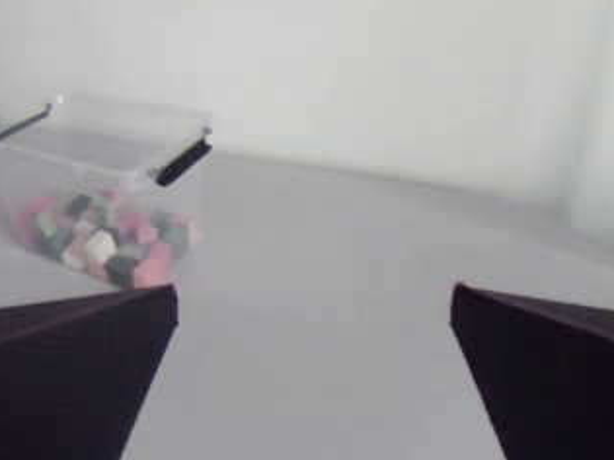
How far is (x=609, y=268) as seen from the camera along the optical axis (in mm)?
595

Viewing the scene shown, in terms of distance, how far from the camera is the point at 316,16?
2.231ft

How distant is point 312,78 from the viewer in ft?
2.437

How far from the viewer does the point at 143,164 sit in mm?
408

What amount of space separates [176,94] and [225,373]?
58.0 cm

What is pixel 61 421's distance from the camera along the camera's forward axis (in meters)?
0.057

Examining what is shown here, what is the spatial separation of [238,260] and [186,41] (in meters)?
0.438

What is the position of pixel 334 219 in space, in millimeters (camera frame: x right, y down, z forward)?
(41, -16, 676)

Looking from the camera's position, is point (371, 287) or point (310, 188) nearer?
point (371, 287)

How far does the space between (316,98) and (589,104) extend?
506 millimetres

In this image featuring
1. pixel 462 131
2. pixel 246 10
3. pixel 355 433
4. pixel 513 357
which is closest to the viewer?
pixel 513 357

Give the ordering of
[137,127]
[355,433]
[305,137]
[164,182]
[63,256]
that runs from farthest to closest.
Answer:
[305,137], [137,127], [63,256], [164,182], [355,433]

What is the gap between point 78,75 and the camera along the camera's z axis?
818mm

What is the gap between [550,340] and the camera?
6.3 centimetres

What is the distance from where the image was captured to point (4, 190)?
47.8cm

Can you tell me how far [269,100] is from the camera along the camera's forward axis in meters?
0.778

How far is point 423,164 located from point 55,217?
61.8 cm

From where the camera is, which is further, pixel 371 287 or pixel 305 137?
pixel 305 137

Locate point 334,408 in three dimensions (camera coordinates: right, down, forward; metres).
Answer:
(0.025, 0.171, 0.399)

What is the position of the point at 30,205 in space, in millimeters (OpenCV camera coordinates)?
(-343, -21, 473)

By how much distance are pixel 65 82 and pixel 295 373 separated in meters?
0.802

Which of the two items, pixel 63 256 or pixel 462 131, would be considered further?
pixel 462 131
